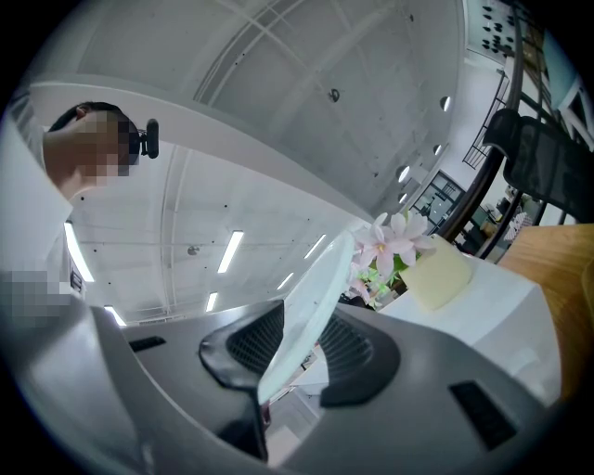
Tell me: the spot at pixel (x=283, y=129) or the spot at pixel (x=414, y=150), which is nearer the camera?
The spot at pixel (x=283, y=129)
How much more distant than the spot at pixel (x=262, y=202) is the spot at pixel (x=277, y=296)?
Around 3.14 m
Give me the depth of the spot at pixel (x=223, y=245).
Around 2.78 m
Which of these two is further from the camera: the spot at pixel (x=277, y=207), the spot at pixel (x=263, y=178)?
The spot at pixel (x=277, y=207)
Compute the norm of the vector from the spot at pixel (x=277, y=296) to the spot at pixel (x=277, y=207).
Around 4.41 m
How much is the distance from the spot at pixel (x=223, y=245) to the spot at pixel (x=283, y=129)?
Around 2.47 m
